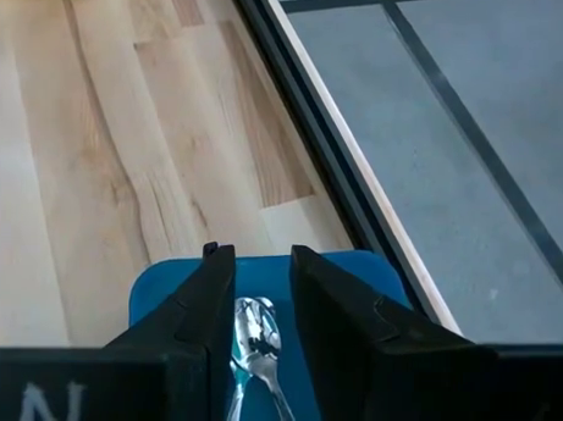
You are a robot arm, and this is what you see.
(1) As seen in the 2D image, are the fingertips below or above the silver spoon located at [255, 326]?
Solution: above
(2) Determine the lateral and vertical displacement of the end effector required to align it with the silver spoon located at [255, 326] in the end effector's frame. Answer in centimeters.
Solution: right 0.1 centimeters; down 8.5 centimeters
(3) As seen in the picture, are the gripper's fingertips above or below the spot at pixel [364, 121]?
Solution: below
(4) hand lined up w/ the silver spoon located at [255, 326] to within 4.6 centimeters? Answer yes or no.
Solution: no
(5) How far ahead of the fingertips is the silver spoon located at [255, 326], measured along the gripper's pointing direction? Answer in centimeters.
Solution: 8.1 centimeters
